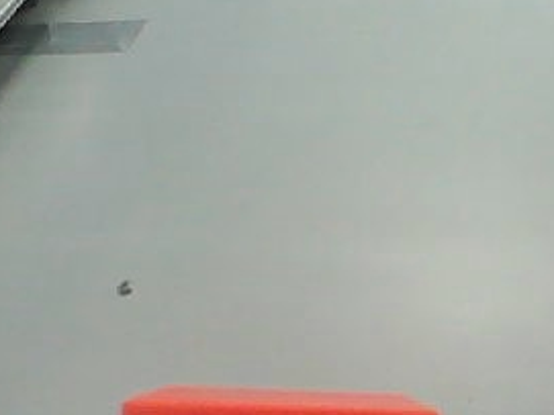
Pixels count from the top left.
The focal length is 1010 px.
<question>Looking from the camera, how much further away is pixel (x=180, y=76) than pixel (x=225, y=295)?</question>
<answer>0.53 meters.</answer>
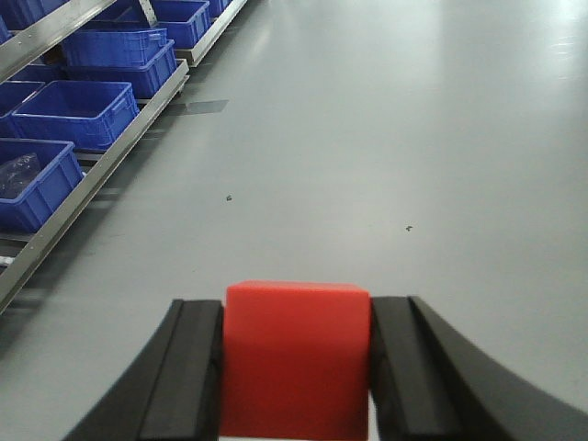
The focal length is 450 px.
<question>Looking from the camera, how much further away is pixel (x=43, y=283) than pixel (x=169, y=401)?</question>
<answer>1.66 meters.</answer>
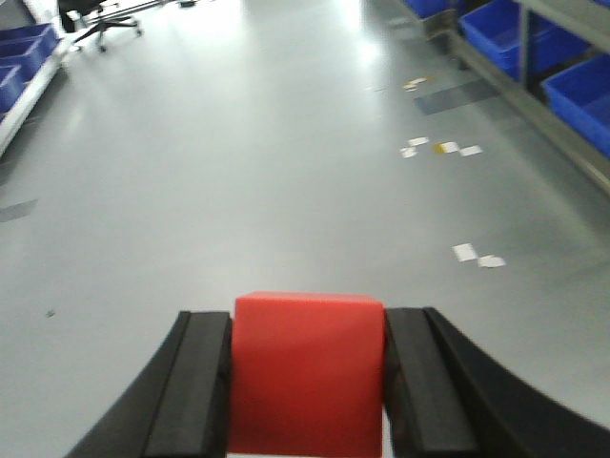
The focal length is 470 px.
<question>Looking from the camera, how much further away is pixel (x=61, y=391) than the red cube seen at (x=307, y=368)?</question>
<answer>1.27 meters.</answer>
